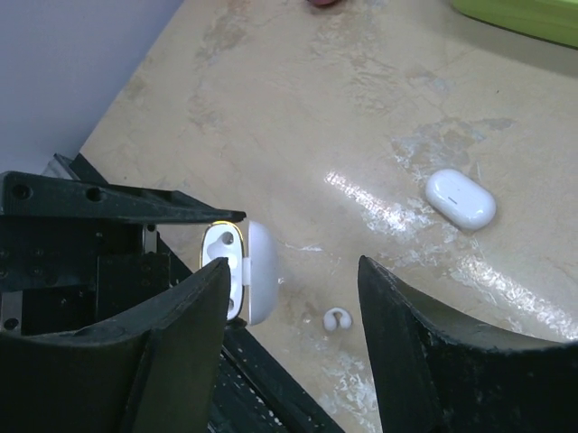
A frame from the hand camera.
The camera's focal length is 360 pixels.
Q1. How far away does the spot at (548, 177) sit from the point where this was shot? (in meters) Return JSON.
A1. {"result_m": 0.317}

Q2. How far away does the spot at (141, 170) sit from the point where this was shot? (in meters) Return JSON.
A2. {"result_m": 0.546}

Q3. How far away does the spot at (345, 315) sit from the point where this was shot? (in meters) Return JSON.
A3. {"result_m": 0.353}

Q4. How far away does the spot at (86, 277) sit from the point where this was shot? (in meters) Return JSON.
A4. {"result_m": 0.209}

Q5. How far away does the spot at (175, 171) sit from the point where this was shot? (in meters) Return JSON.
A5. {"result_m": 0.513}

